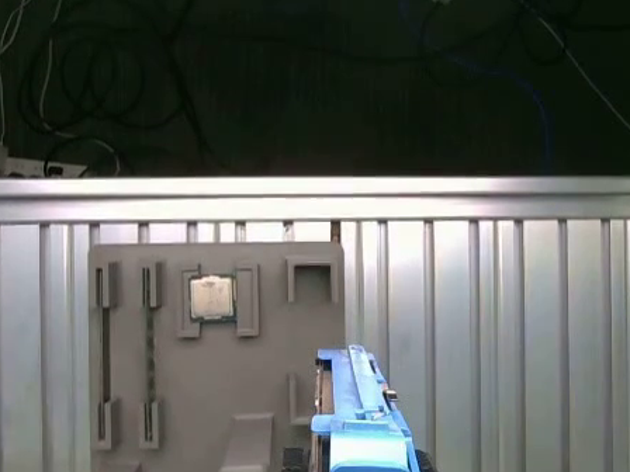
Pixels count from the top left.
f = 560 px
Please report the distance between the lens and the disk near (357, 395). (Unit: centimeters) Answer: 16.8
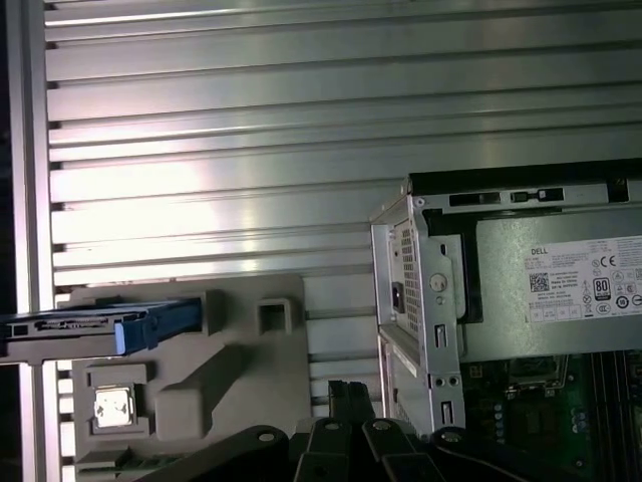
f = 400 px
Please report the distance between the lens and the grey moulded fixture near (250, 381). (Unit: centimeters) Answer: 36.3
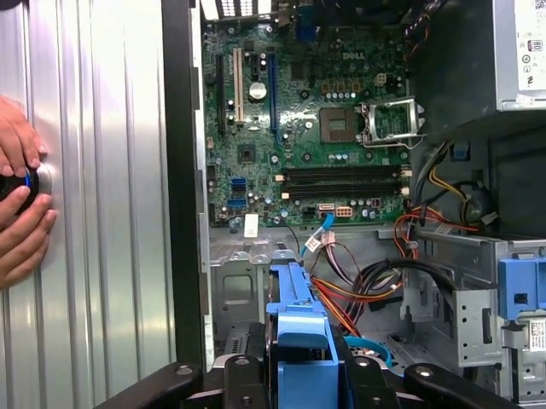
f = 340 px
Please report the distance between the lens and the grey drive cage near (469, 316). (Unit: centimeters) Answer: 26.4
